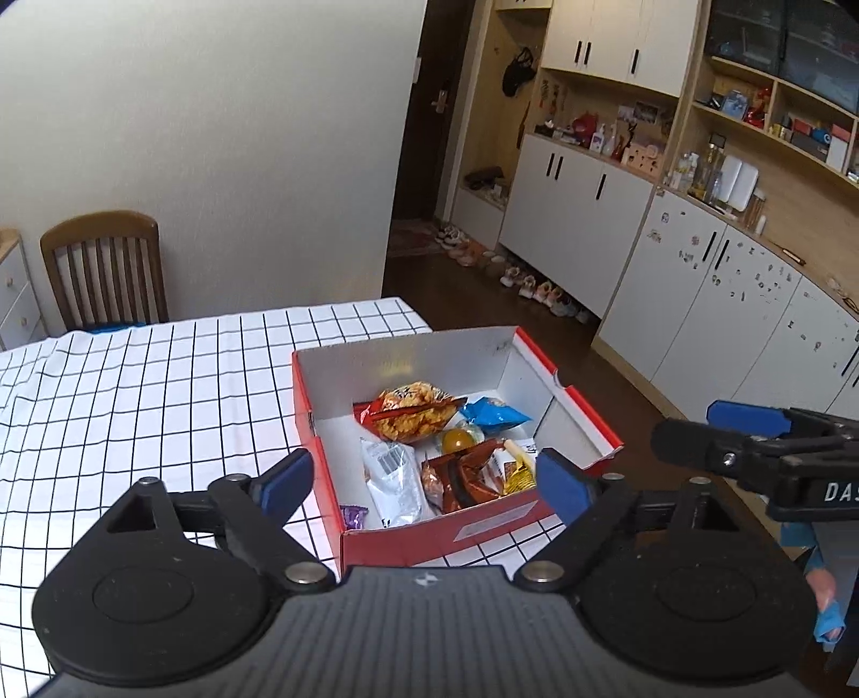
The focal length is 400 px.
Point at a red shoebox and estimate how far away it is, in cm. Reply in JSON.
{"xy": [496, 362], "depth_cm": 52.4}
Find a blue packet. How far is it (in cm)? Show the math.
Position in the image: (493, 415)
Opposite edges: (484, 432), (502, 401)
Size in pixels = sqrt((502 - 484)^2 + (432 - 401)^2) = 36 px
Actual size: about 4.2 cm
Depth = focal length * actual size / size in pixels = 400 * 4.2 / 36 = 46.7 cm
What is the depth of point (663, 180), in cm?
152.3
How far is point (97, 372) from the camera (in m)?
0.44
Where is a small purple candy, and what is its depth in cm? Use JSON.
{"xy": [356, 517], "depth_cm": 36.9}
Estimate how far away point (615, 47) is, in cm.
142.5
